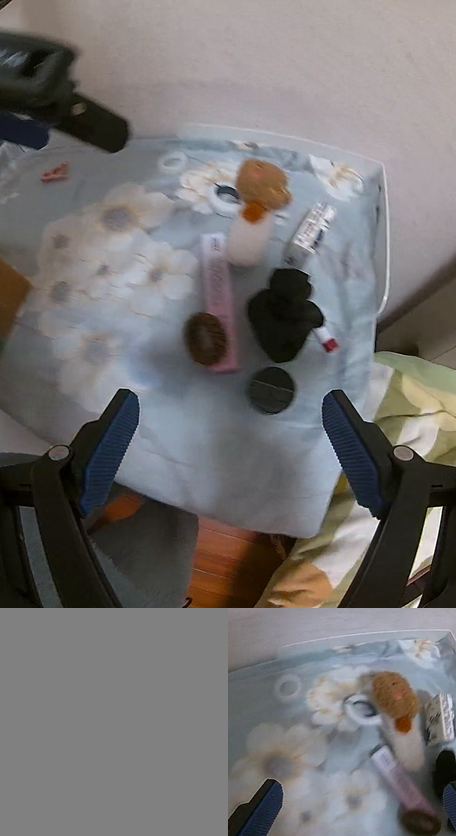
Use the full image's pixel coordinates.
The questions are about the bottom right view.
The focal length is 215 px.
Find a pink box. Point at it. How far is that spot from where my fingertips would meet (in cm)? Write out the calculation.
Where the fingertips would meet: pixel (361, 794), depth ≈ 13.1 cm
Pink box: pixel (399, 783), depth ≈ 23.5 cm
Ahead = object depth - fingertip depth = 23.5 - 13.1 = 10.4 cm
Right of the fingertips ≈ 4.1 cm
Down from the fingertips ≈ 1.5 cm
Distance = √(ahead² + right² + down²) = √(10.4² + 4.1² + 1.5²) = 11.3 cm
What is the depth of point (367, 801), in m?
0.225
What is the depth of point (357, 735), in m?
0.243
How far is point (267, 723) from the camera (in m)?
0.234
